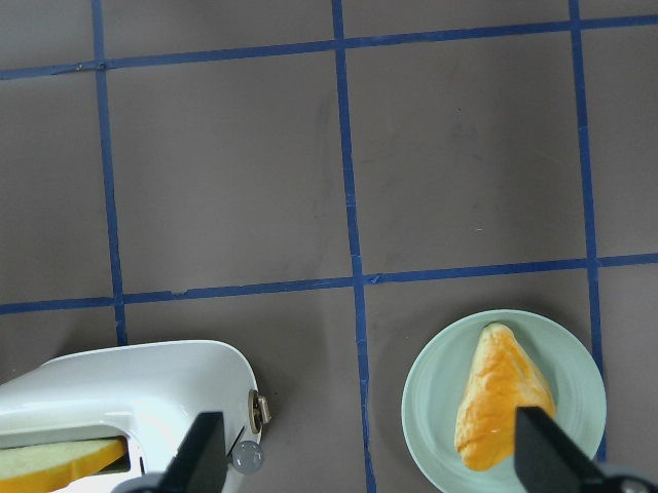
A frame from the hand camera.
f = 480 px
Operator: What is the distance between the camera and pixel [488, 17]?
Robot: I'd say 47.1 cm.
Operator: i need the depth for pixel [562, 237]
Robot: Approximately 47.7 cm.
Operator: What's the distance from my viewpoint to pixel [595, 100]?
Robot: 47.3 cm.
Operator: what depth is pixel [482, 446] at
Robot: Pixel [482, 446] sits about 44.1 cm away.
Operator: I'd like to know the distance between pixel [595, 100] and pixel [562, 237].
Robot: Close to 14.1 cm.
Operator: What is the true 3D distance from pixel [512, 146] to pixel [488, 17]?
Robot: Somewhere around 13.0 cm.
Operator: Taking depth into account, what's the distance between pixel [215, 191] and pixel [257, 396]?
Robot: Around 20.6 cm, point to point.
